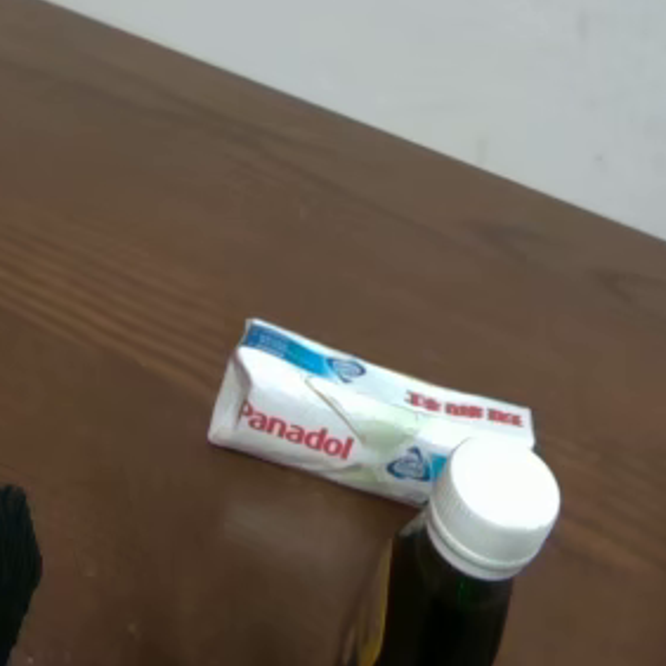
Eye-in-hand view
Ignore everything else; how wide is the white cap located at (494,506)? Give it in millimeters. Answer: approx. 29 mm
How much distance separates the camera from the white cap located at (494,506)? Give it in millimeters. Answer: approx. 183 mm
